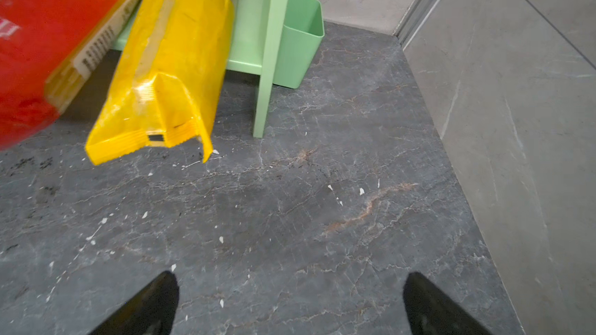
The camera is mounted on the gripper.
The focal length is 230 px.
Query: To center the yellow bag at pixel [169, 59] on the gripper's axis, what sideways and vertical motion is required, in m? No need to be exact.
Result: 0.08 m left, 0.07 m up
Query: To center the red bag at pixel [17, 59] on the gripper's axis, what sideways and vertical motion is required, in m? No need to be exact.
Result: 0.16 m left, 0.07 m up
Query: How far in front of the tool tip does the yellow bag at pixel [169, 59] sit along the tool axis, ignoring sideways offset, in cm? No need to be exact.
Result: 9 cm
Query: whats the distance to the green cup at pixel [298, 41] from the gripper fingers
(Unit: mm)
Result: 284 mm
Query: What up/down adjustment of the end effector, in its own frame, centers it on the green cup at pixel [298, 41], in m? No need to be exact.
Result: 0.07 m up
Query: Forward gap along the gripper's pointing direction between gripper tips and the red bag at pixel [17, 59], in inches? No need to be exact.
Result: 3 in
